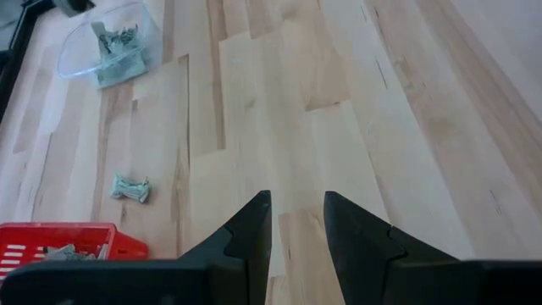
**Question:** Suppose the arm on whichever side of the frame is closer handles the packets seen at column 129, row 188. Is that the left-side arm?
**Answer:** yes

**Question:** Turning the photo 90 degrees so its right edge becomes the bottom, would the packets seen at column 129, row 188 be above or below the gripper?
**Answer:** above

**Question:** Which side edge of the image is the tub seen at column 107, row 47 not close to, left or right?
**Answer:** right

